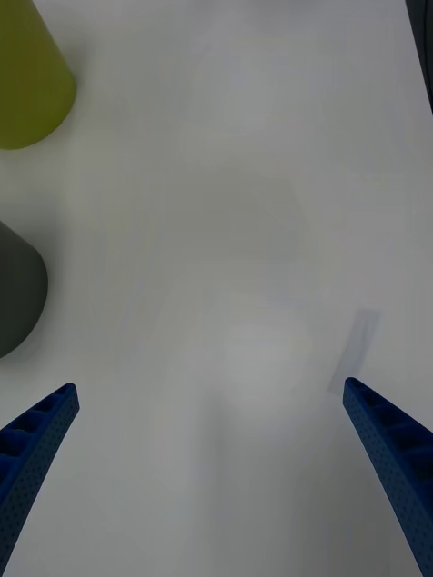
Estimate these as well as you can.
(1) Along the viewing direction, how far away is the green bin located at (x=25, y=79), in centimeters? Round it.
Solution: I'd estimate 42 cm.
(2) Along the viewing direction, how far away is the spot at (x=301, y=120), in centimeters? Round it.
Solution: I'd estimate 42 cm.
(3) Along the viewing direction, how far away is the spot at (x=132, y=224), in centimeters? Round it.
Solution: I'd estimate 42 cm.
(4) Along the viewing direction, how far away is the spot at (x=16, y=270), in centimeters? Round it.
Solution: I'd estimate 35 cm.
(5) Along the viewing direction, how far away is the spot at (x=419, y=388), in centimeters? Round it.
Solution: I'd estimate 30 cm.
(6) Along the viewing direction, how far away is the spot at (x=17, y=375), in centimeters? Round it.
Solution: I'd estimate 39 cm.
